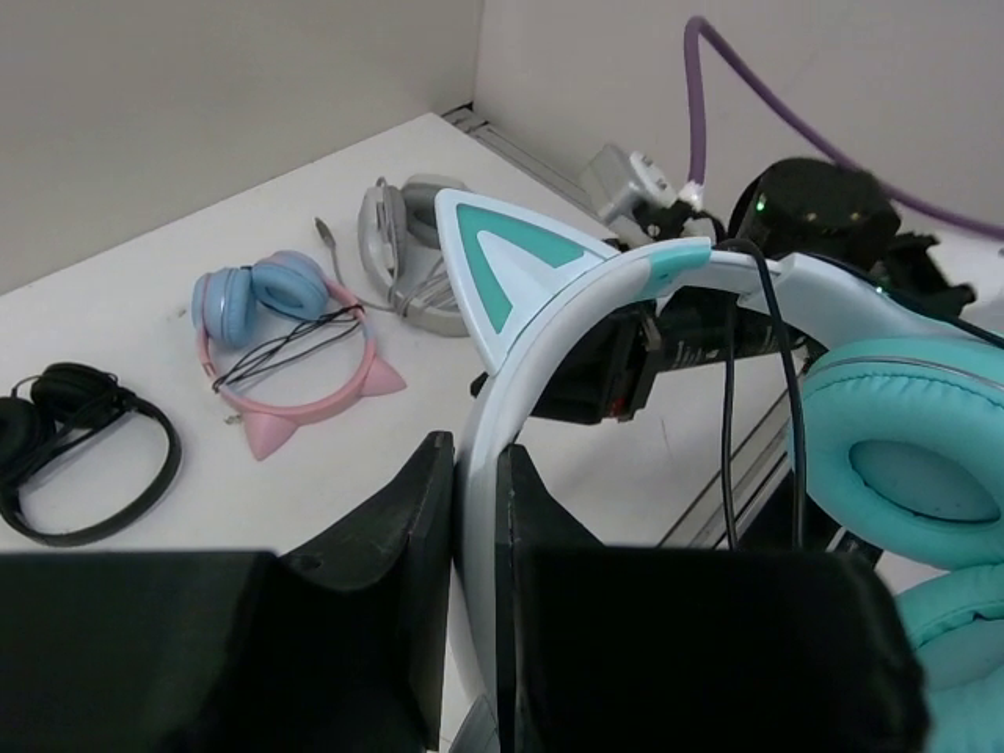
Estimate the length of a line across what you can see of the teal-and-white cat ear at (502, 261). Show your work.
Real size: about 3.9 cm
Edge pixels: (438, 195), (544, 304)
Size in pixels = sqrt((544 - 438)^2 + (304 - 195)^2) = 152 px
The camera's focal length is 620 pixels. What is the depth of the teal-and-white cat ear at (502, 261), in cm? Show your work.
Distance = focal length * real size / size in pixels = 620 * 3.9 / 152 = 15.9 cm
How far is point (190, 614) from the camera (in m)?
0.03
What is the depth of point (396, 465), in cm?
61.8
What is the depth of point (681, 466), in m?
0.66
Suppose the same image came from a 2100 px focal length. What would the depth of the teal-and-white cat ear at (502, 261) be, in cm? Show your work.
Distance = focal length * real size / size in pixels = 2100 * 3.9 / 152 = 53.9 cm
